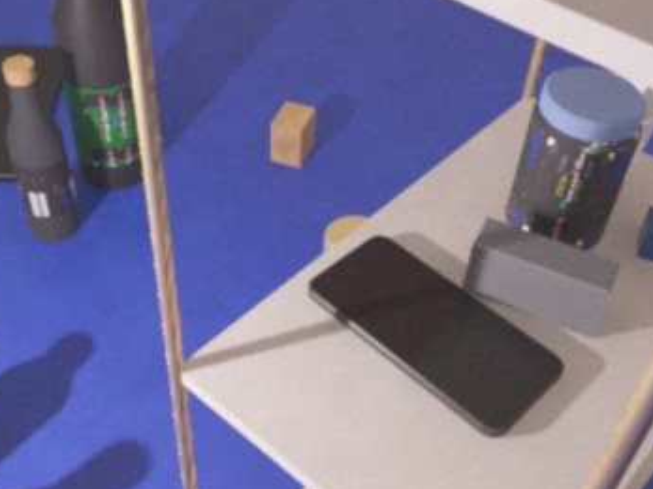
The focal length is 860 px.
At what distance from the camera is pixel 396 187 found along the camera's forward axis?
3.705 ft

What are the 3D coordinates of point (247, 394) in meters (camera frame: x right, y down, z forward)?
(-0.046, 0.087, 0.501)

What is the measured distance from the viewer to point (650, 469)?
2.749 feet

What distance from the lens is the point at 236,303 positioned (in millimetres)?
973

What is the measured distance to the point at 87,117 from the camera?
3.327 ft

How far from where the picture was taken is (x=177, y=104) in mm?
1232

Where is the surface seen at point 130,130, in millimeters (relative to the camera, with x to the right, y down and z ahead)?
(-239, -139, 1046)

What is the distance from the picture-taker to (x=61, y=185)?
0.976 meters

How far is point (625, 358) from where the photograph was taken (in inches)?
21.04

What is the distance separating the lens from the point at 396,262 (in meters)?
0.571

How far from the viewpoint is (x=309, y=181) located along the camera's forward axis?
1128 millimetres

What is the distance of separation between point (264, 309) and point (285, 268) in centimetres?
46.9

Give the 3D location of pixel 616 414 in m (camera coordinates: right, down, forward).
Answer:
(0.170, 0.100, 0.504)

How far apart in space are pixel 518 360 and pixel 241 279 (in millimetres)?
528
